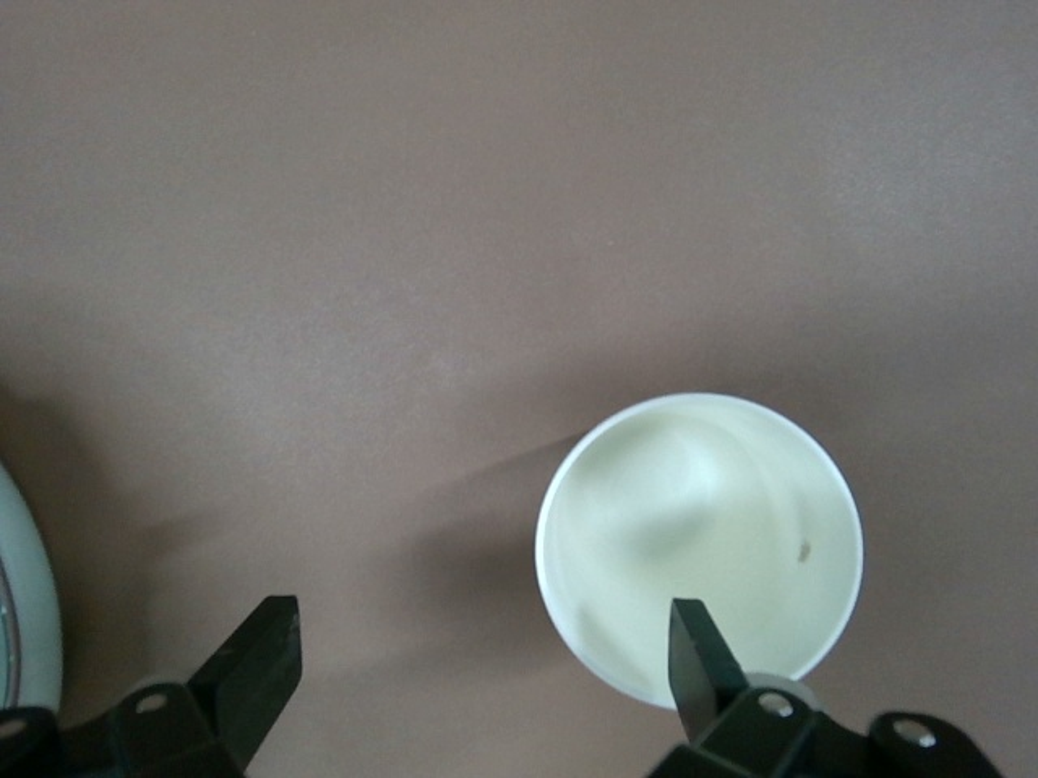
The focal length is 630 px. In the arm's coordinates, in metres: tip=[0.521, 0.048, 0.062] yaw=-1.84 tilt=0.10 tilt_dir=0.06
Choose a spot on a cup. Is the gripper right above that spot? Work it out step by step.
Cup: at (704, 498)
Going straight down, the gripper lands at: (503, 564)
Offset right in the picture ~ 0.072 m
Offset up in the picture ~ 0.025 m
Picture right, in the arm's axes = (cos(yaw), sin(yaw)) = (cos(-1.84), sin(-1.84)) = (-0.266, -0.964)
Picture up, in the arm's axes = (-sin(yaw), cos(yaw)) = (0.964, -0.266)
Move = offset right * picture right + offset up * picture up = 0.072 * (-0.266, -0.964) + 0.025 * (0.964, -0.266) = (0.005, -0.076) m
New position = tip + move = (0.521, 0.048) + (0.005, -0.076) = (0.526, -0.028) m
Distance to move = sqrt(0.005**2 + (-0.076)**2) = 0.076 m
Lined up (within 0.02 m)? 0.076 >= 0.02, so no
